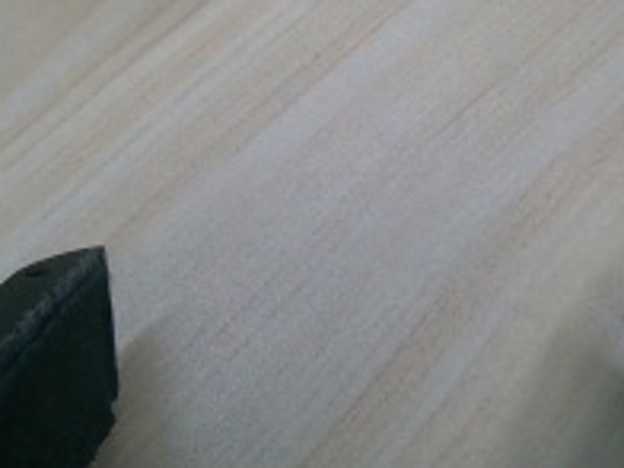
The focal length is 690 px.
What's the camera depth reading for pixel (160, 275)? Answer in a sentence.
Pixel (160, 275) sits about 11.2 centimetres away.
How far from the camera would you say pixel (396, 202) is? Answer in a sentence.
It's roughly 11.9 centimetres from the lens.
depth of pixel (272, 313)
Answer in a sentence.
I'd say 10.9 centimetres.
